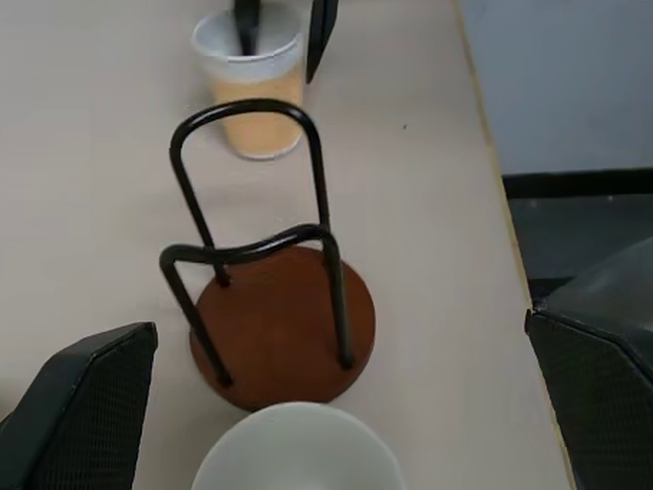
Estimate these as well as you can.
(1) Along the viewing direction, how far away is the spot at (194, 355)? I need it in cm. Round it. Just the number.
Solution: 29
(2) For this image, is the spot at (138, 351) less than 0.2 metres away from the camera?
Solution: Yes
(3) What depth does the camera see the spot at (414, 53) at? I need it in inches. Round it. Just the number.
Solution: 17
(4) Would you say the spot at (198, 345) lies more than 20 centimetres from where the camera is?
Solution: Yes
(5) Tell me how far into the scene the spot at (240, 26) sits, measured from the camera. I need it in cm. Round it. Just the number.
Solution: 36
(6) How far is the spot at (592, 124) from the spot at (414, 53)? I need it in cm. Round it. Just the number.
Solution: 61
